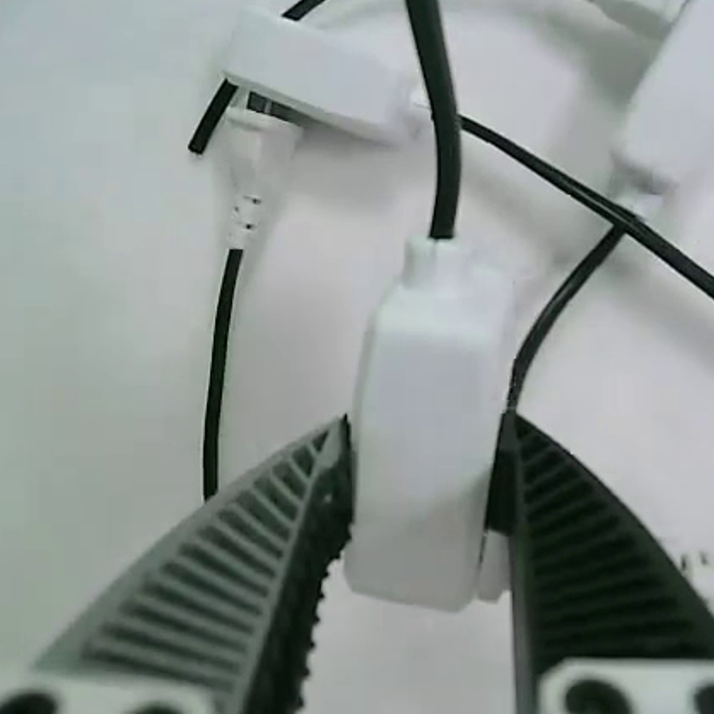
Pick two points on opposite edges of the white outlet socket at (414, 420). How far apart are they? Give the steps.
Actual size: about 2.3 cm
Edges: (351, 411), (495, 432)
Apparent size = sqrt((495 - 351)^2 + (432 - 411)^2) = 146 px
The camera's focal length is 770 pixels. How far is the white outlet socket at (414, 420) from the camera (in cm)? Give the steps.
Distance = focal length * actual size / apparent size = 770 * 2.3 / 146 = 12.1 cm
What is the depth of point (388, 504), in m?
0.121
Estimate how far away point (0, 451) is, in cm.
26.4
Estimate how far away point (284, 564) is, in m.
0.095
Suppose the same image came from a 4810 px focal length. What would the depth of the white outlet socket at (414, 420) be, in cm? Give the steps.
Distance = focal length * actual size / apparent size = 4810 * 2.3 / 146 = 75.8 cm
